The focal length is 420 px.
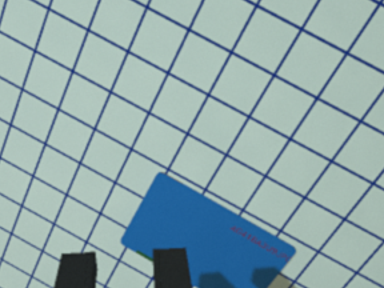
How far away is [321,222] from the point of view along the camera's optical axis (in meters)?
0.221

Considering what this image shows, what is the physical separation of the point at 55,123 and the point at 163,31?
3.08 inches

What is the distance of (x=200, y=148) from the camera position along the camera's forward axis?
0.219 meters

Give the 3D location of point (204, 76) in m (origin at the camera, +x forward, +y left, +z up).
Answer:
(0.209, -0.006, 0.033)

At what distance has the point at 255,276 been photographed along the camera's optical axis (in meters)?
0.235

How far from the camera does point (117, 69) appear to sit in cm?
21.4

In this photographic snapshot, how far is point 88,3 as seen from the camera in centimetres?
20.7

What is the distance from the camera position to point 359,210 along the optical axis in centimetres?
21.6

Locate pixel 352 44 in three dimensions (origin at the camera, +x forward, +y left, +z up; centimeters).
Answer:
(19.5, -7.0, 4.3)

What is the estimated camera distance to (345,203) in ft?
0.709

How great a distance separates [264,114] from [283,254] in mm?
78

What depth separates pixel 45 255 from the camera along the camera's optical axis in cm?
25.5
